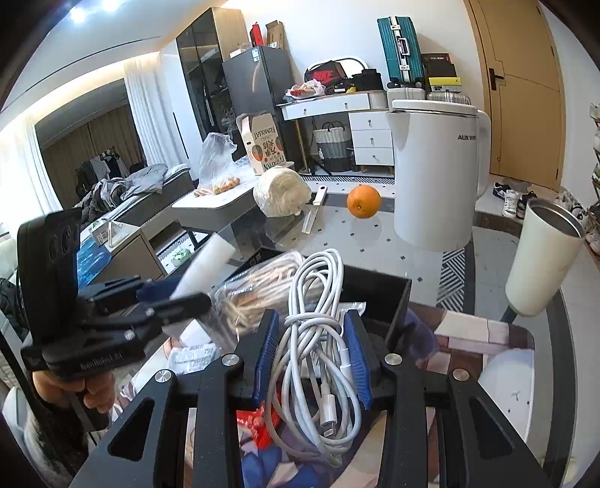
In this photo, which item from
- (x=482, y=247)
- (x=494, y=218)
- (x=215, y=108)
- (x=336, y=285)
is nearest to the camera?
(x=336, y=285)

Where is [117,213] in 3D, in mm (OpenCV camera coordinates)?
(-1390, -332, 1194)

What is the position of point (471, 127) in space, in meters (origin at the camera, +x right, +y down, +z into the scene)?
(0.204, -0.169, 0.203)

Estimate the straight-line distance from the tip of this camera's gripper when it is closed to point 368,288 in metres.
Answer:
0.107

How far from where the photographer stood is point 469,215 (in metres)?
0.286

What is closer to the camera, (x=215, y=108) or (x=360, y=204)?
(x=360, y=204)

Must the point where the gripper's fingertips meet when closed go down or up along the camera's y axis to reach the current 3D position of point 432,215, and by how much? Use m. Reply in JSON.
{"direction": "up", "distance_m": 0.101}

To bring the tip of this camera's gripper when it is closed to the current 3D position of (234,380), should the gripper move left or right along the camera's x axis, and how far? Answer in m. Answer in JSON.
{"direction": "left", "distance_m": 0.029}

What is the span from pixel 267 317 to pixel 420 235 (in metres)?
0.296

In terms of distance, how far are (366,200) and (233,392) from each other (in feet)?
1.255

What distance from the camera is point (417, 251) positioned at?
33.1cm

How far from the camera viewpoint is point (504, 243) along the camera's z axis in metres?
0.298

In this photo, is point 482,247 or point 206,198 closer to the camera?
point 482,247

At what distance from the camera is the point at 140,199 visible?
133.8cm

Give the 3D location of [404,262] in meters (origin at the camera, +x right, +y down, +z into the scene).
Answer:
(0.137, 0.004, 0.318)

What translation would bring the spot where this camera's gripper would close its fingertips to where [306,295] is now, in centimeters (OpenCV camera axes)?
(-0.4, -1.6, 0.5)

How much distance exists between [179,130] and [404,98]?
295.8cm

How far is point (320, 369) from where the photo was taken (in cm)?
10.3

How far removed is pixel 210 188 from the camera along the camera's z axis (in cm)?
111.4

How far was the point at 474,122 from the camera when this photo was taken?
202 mm

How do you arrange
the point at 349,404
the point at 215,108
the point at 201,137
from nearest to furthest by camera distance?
the point at 349,404 → the point at 215,108 → the point at 201,137

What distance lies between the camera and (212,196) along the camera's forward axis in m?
1.081

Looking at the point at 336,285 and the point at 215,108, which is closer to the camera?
the point at 336,285

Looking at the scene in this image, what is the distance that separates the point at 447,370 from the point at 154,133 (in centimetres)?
383.8

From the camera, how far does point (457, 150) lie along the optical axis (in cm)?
22.5

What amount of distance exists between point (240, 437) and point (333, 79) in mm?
2332
